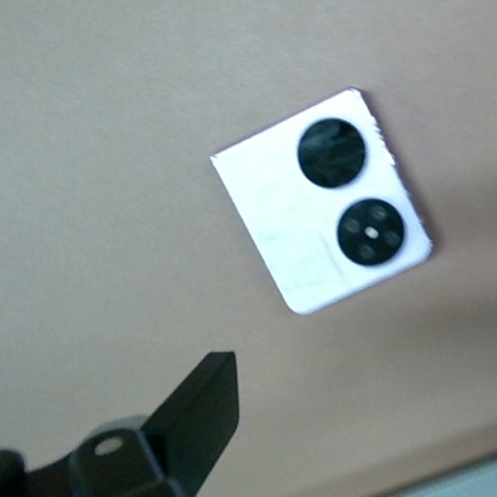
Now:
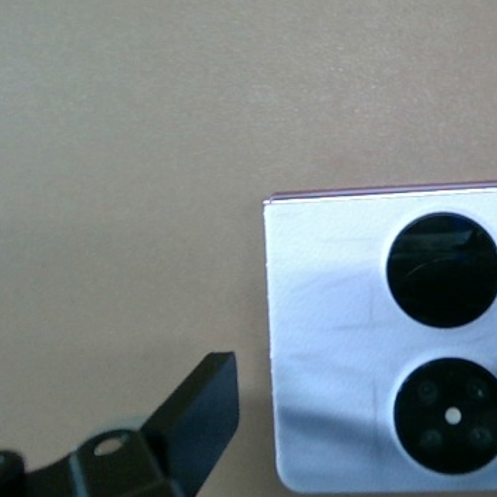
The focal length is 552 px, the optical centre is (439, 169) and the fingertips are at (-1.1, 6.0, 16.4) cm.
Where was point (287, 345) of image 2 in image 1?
[262, 235]
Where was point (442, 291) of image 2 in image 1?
[336, 166]
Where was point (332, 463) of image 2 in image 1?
[316, 288]
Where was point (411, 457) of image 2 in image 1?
[358, 265]
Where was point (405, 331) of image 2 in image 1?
[325, 197]
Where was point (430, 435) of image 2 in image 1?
[363, 248]
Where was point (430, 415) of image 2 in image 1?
[359, 237]
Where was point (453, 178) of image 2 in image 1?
[319, 98]
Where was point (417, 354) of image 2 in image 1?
[337, 206]
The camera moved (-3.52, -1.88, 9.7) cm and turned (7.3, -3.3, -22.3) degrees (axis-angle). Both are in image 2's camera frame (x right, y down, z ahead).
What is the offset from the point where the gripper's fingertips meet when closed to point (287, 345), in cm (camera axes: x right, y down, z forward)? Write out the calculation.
Match in image 1: (262, 235)
Lens distortion: small
Corrected for the turn = (262, 235) rotated by (-7.3, 3.3, 22.3) degrees = (268, 238)
Parallax in y = 238 − 345 = -107 px
Pixels from centre = 238 − 169 = 69 px
Depth = (focal length × move down − pixels from centre × move ahead) / parallax = (552 × (-1.88) − 69 × 9.7) / (-107) = (-1037.76 − 669.3) / (-107) = -1707.06 / (-107) = 16.0 cm
Right of the camera = (x − centre x) × depth / focal length = (287 − 439) × 16.0 / 552 = -4.4 cm
Down from the camera = (y − centre y) × depth / focal length = (345 − 169) × 16.0 / 552 = 5.1 cm
Offset = (right, down, depth) − fingertips = (-4.4, 5.1, 16.0) − (-1.1, 6.0, 16.4) = (-3.3, -0.9, -0.4) cm
Between the fingers? maybe
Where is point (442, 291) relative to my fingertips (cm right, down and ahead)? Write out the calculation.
Match in image 1: (336, 166)
Lens distortion: small
Corrected for the turn = (336, 166) rotated by (-7.3, 3.3, 22.3) degrees = (363, 202)
Parallax in y = 202 − 291 = -89 px
Pixels from centre = 202 − 169 = 33 px
Depth = (focal length × move down − pixels from centre × move ahead) / parallax = (552 × (-1.88) − 33 × 9.7) / (-89) = (-1037.76 − 320.1) / (-89) = -1357.86 / (-89) = 15.3 cm
Right of the camera = (x − centre x) × depth / focal length = (442 − 439) × 15.3 / 552 = 0.1 cm
Down from the camera = (y − centre y) × depth / focal length = (291 − 169) × 15.3 / 552 = 3.4 cm
Offset = (right, down, depth) − fingertips = (0.1, 3.4, 15.3) − (-1.1, 6.0, 16.4) = (1.2, -2.6, -1.1) cm
Between the fingers? no
